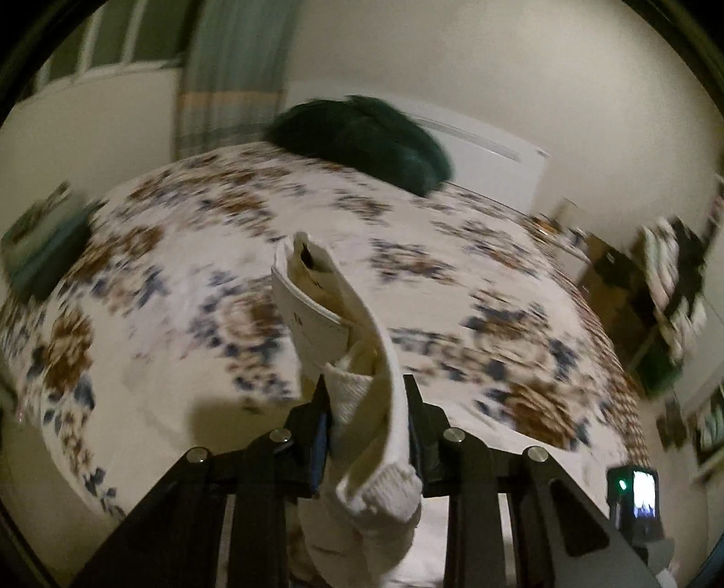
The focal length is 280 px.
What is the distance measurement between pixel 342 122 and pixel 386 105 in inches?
14.50

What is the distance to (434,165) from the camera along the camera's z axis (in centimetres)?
120.5

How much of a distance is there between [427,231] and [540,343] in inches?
17.49

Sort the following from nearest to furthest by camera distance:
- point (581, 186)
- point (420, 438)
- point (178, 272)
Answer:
1. point (420, 438)
2. point (178, 272)
3. point (581, 186)

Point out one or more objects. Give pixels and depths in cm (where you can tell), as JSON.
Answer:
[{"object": "cream pants", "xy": [363, 359]}, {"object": "floral bedspread", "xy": [180, 254], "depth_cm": 44.4}]

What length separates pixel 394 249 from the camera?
62.8 cm

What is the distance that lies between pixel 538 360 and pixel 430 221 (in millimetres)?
564

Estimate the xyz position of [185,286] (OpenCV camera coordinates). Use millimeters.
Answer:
(-285, -16, 388)

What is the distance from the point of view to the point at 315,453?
71mm

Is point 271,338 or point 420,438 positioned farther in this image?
point 271,338

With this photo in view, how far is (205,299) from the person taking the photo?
1.245ft

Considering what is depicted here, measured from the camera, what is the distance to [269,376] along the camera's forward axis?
0.312m

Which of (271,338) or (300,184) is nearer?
(271,338)

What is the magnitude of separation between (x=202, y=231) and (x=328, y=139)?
0.832 m

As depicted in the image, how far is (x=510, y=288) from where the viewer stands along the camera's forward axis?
0.612m

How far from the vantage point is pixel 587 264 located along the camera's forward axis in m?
1.371

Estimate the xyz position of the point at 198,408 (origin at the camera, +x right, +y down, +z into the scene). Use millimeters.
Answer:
(-184, 126, 255)

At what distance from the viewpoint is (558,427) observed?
31.0 cm
